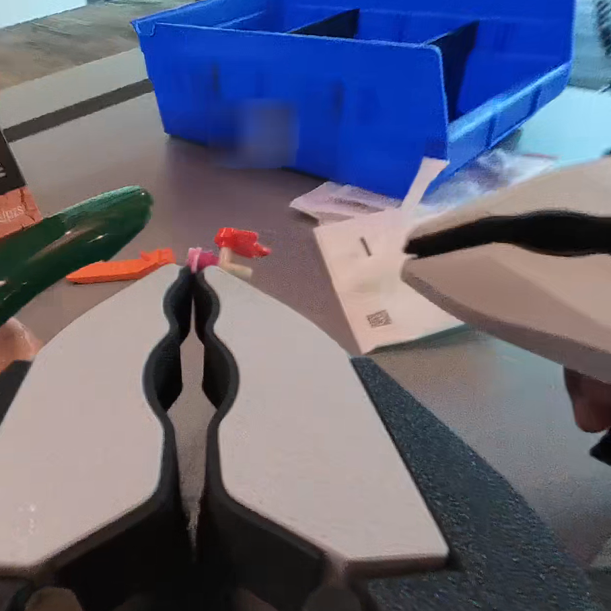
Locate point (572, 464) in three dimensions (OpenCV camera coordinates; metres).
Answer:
(0.104, 0.065, 0.248)

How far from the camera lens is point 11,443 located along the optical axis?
2.83 inches

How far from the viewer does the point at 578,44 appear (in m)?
3.03

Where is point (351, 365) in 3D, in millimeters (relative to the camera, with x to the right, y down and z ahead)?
(7, 11, 98)

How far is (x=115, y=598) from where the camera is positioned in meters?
0.07

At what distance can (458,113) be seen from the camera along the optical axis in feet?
1.77

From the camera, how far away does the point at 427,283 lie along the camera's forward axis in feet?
0.49

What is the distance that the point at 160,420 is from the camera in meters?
0.08

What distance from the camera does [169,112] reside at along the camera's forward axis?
48.7 centimetres

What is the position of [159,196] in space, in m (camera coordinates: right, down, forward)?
(-0.119, -0.087, 0.418)

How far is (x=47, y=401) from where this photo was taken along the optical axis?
8.0 centimetres

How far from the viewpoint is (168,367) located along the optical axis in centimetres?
9.4
